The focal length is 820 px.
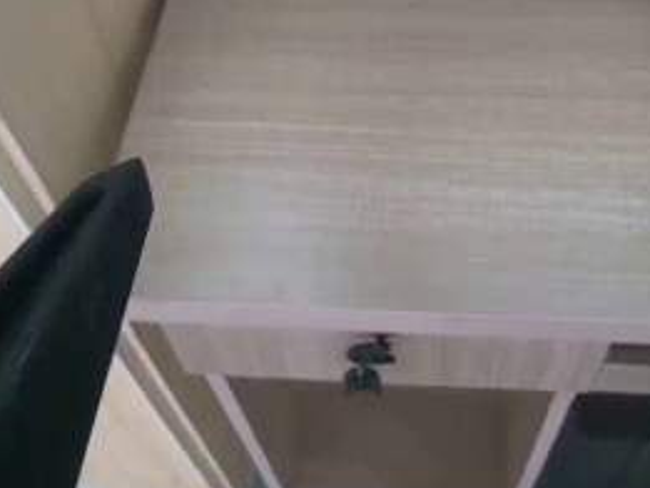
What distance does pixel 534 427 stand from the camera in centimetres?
76.0

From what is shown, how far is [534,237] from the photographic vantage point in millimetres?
487

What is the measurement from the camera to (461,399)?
3.460 feet

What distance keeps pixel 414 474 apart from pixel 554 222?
1.968ft

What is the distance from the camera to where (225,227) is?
50.3cm

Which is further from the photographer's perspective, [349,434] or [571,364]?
[349,434]

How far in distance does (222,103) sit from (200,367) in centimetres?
18.7

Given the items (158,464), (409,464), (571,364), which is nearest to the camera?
(571,364)

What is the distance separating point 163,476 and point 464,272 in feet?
2.03

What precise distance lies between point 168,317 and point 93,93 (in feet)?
0.53

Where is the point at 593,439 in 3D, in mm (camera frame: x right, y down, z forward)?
(370, 271, 1132)

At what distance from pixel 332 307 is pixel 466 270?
8.1 cm

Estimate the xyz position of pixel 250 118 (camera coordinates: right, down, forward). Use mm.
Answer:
(-49, -82, 547)

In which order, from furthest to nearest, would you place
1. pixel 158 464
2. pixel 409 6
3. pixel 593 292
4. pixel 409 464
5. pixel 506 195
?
1. pixel 409 464
2. pixel 158 464
3. pixel 409 6
4. pixel 506 195
5. pixel 593 292

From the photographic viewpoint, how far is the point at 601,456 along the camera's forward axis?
1.12 meters

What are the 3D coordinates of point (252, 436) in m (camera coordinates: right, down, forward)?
(-0.067, 0.180, 0.786)

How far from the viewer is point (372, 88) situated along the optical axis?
0.56 metres

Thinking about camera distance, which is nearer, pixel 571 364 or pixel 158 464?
pixel 571 364

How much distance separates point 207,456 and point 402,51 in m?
0.54

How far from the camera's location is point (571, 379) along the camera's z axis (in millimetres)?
571

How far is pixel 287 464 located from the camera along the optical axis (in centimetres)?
96.3

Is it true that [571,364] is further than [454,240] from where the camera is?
Yes

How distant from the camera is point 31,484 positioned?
93mm
